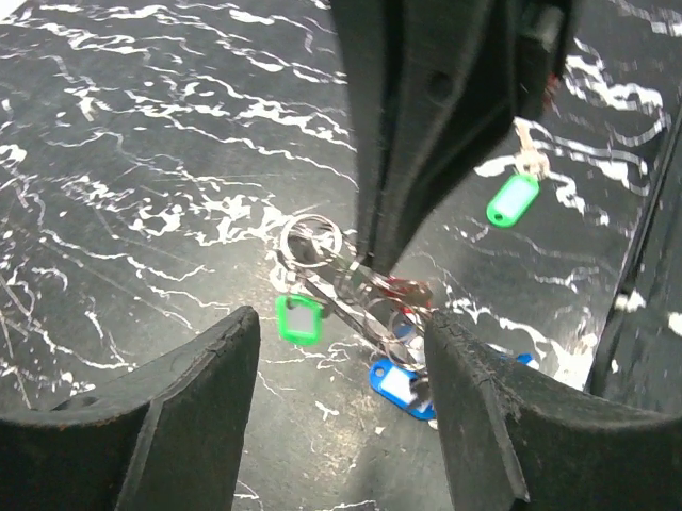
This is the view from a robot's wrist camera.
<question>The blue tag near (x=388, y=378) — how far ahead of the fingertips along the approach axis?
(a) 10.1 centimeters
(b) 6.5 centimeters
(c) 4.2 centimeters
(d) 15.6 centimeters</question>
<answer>(c) 4.2 centimeters</answer>
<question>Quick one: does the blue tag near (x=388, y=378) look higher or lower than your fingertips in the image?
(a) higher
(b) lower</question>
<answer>(b) lower</answer>
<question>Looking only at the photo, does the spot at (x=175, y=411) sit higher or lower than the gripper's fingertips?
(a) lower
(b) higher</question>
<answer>(a) lower</answer>
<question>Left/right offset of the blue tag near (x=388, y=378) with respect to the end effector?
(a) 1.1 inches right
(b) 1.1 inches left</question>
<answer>(a) 1.1 inches right</answer>
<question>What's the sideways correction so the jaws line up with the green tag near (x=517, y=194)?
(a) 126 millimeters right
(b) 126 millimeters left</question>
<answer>(a) 126 millimeters right</answer>
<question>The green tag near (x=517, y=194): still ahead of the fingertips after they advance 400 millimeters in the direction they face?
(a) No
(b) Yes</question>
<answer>(a) No</answer>
